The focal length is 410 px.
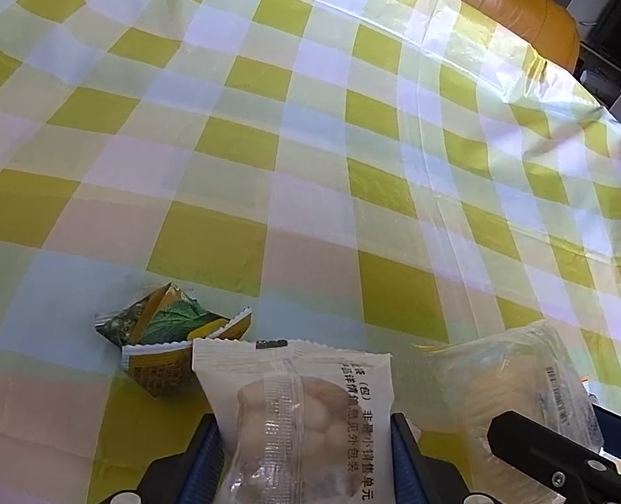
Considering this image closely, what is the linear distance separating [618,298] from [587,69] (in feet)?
9.292

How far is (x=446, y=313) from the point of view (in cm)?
24.6

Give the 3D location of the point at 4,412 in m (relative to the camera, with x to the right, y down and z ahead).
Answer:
(-0.117, 0.055, 0.117)

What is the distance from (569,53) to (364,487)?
1.696 m

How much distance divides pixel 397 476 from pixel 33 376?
0.139 m

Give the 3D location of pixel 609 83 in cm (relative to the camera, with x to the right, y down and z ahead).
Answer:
(196.4, -123.2, 207.1)

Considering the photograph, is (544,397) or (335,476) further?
(544,397)

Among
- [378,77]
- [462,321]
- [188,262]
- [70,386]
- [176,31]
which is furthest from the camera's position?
[378,77]

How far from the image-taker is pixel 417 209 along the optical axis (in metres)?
0.319

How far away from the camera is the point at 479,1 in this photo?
1078 millimetres

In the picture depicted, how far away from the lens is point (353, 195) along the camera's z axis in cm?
29.6

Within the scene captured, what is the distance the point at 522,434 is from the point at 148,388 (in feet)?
0.461

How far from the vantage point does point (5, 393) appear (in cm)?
12.2

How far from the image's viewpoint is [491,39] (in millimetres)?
465

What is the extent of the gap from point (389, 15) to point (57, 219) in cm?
43.2

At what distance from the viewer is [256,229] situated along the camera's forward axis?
234 millimetres

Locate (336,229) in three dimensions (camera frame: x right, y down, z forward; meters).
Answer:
(0.016, -0.015, 0.261)

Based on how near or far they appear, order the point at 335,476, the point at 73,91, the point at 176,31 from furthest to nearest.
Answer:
the point at 176,31 > the point at 73,91 > the point at 335,476

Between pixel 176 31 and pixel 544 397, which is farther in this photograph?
pixel 176 31

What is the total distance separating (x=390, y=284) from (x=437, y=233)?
85mm

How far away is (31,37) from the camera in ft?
0.842

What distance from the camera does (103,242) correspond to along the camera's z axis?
0.189 m

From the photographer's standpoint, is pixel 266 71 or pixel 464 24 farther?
pixel 464 24
